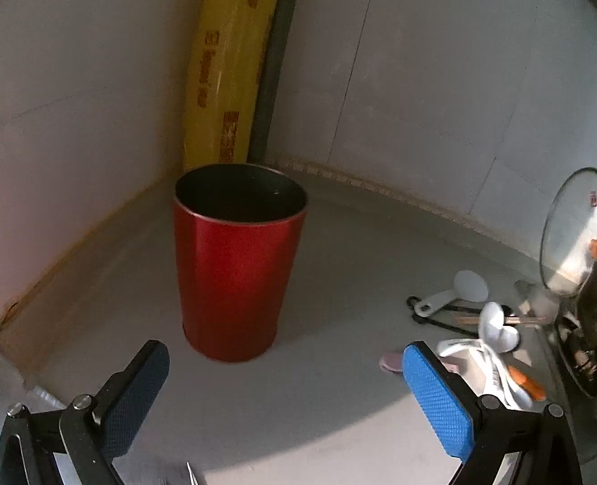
In this image, the depth of the point at (375, 153) is roughly 488 mm.
The range from the camera to the red can at (237, 264) is 164 mm.
From the camera's viewpoint, the closer of the counter at (330, 404) and the point at (284, 246) is the point at (284, 246).
Measured from the camera, the point at (125, 144) is 265 mm away.
